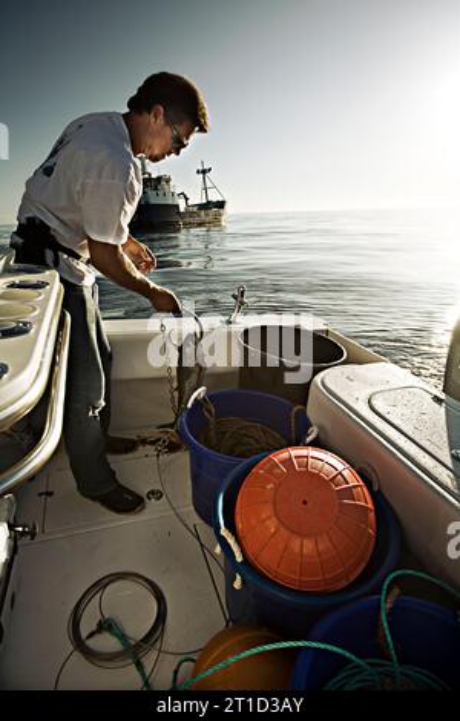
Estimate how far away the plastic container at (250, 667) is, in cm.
94.9
